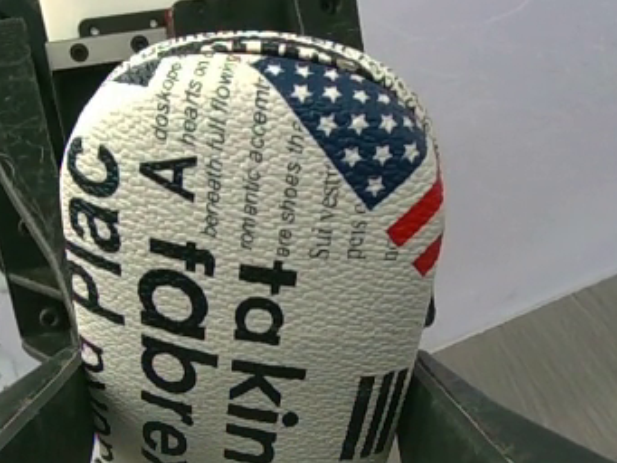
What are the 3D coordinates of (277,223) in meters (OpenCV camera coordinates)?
(-0.005, -0.001, 0.105)

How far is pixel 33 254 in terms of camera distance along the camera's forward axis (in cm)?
22.0

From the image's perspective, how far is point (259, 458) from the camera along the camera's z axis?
130mm

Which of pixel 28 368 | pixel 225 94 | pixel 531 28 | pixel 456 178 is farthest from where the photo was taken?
pixel 456 178

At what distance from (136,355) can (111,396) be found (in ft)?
0.05

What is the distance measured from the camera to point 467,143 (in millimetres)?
771

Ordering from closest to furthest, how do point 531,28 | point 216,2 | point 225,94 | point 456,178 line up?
point 225,94 → point 216,2 → point 531,28 → point 456,178

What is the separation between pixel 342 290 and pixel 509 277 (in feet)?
2.52

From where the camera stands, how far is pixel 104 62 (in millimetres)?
233

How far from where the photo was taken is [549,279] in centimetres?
84.8

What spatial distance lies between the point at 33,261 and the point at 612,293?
0.69 meters

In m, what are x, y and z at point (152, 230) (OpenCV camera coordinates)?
(-0.024, 0.000, 0.107)

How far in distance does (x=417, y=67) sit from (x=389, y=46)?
36mm

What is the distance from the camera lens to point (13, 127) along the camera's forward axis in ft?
0.68

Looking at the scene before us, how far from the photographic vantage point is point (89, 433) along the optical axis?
0.435ft

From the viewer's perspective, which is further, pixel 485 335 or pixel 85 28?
pixel 485 335

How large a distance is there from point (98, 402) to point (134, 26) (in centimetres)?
15.2

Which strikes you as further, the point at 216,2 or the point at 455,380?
the point at 216,2

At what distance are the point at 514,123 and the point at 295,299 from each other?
2.305 ft

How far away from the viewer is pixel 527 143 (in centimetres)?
77.9

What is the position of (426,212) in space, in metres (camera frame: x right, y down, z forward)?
(0.017, -0.003, 0.109)

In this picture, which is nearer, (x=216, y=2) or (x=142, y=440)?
(x=142, y=440)

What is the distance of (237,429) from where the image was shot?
12.7 cm
